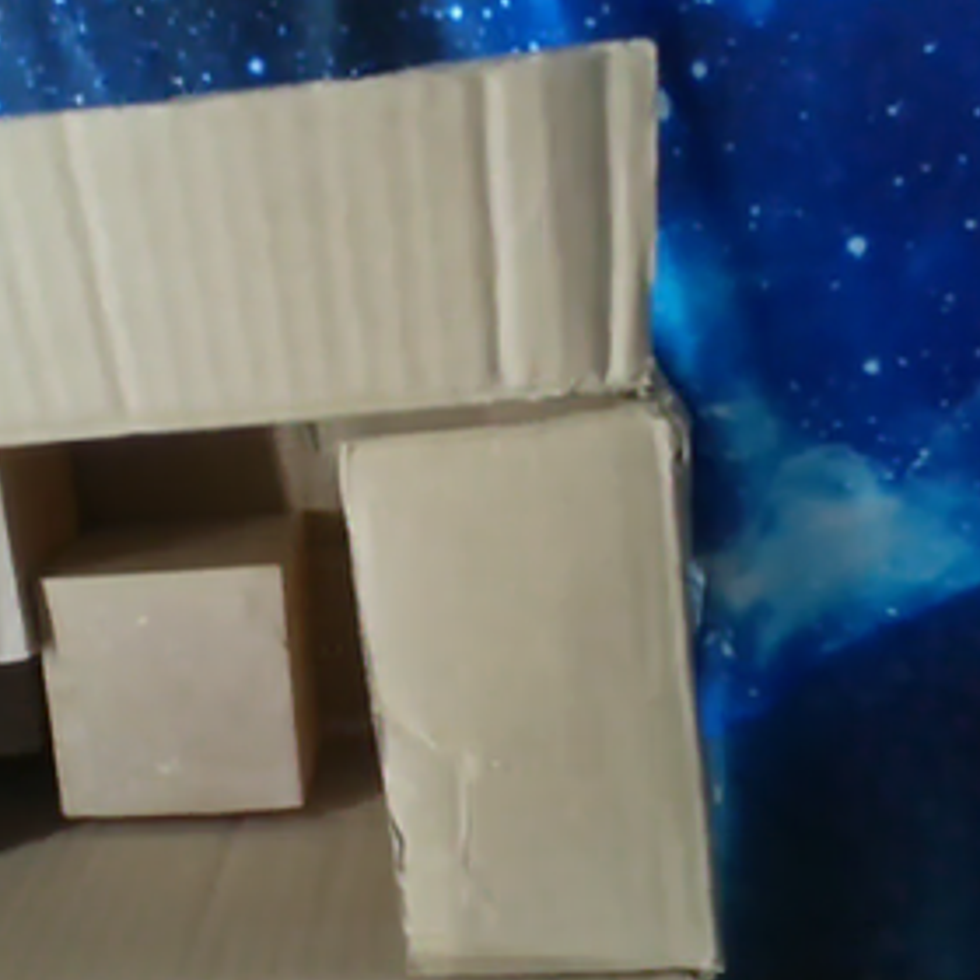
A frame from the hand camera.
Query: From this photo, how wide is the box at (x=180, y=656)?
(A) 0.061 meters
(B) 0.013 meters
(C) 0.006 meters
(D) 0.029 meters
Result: (A)
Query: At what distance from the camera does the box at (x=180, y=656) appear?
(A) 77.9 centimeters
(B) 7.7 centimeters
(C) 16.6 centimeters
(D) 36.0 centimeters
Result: (D)
